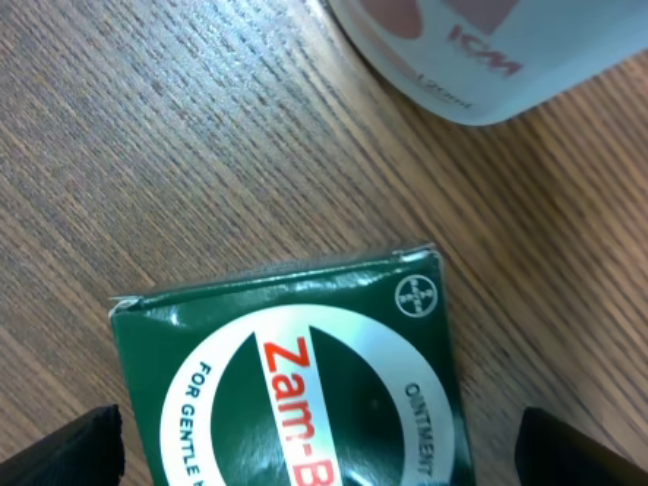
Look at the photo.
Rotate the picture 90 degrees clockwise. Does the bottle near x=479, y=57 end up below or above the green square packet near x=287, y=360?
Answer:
Below.
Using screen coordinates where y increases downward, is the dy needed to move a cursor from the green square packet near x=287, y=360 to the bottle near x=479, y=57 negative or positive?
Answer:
Negative.
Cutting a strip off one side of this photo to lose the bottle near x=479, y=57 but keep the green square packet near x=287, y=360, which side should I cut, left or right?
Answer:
Right.
